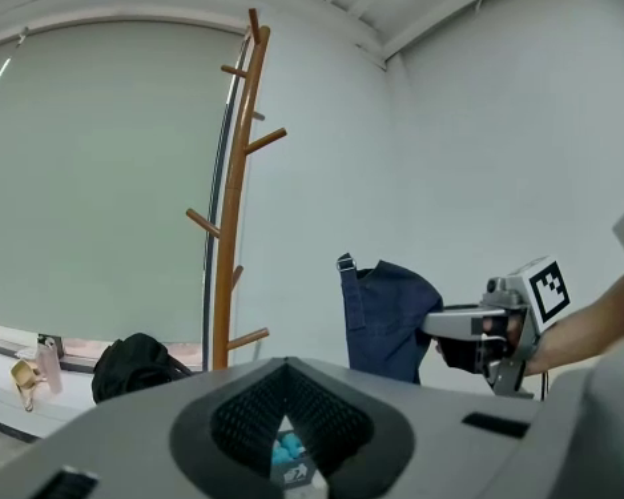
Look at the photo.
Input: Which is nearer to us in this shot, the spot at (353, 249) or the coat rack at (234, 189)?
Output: The coat rack at (234, 189)
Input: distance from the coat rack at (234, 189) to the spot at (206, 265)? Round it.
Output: Approx. 65 cm
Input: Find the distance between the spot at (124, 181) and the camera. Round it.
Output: Approx. 65 cm
